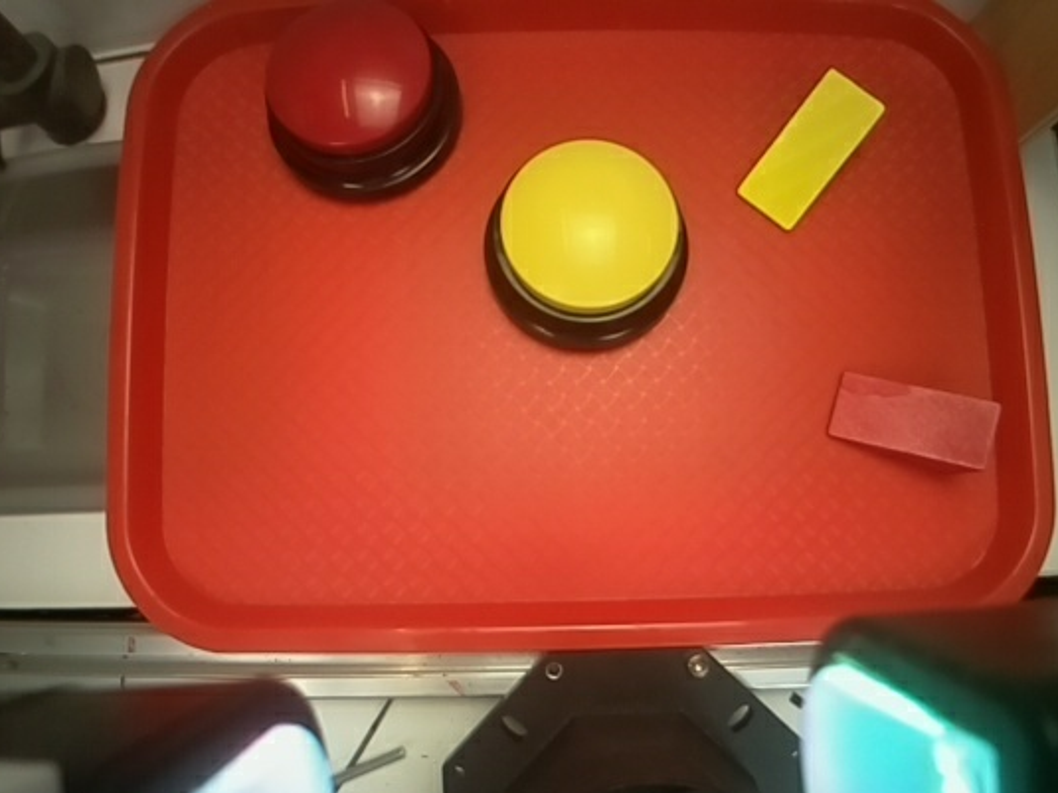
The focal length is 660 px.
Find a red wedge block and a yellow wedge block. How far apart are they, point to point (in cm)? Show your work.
Red wedge block: at (912, 422), depth ≈ 28.0 cm
Yellow wedge block: at (811, 151), depth ≈ 28.6 cm
Gap across the image ≈ 12.9 cm
Depth gap = 28.6 − 28.0 = 0.6 cm
Distance = √(gap across the image² + depth gap²) = √(12.9² + 0.6²) = 12.9 cm
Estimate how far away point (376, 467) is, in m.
0.290
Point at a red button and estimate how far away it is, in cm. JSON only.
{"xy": [352, 78], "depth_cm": 26.7}
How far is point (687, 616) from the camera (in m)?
0.278
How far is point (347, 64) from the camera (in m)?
0.266
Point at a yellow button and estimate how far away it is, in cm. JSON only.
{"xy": [590, 226], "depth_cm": 25.8}
